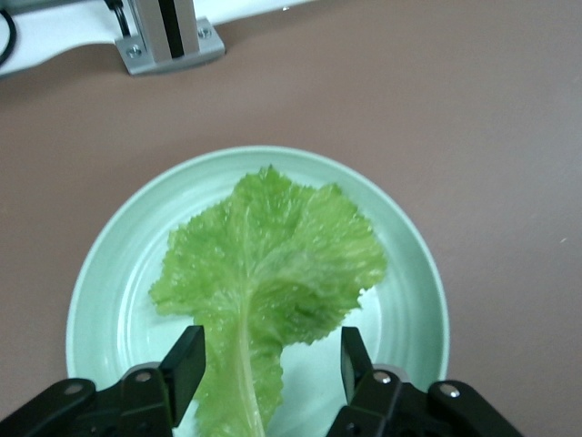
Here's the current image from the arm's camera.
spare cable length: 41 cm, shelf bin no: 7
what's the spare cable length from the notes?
41 cm
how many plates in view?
just one
How far does the mint plate near column 415, row 274 sit from pixel column 376, row 316? Answer in m.
approximately 0.035 m
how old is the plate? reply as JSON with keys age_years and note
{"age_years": null, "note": "can't tell the plate's age from a photo"}
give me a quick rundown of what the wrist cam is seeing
A green lettuce leaf lies on a round, pale mint plate on a brownish surface. Two black gripper fingers come in from the bottom edge, and a metal bracket or post on a white base is visible at the top left.
